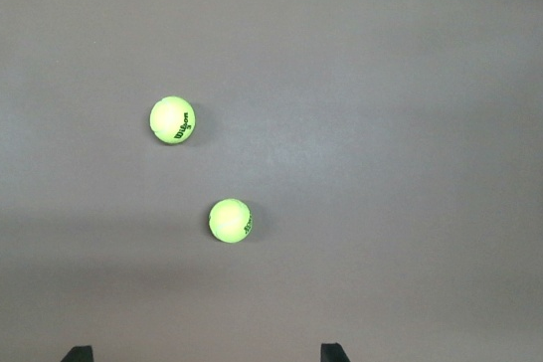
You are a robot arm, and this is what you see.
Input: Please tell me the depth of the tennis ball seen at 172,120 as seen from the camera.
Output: About 55.7 cm.
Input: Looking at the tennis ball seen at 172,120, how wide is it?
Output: Just about 6.5 cm.
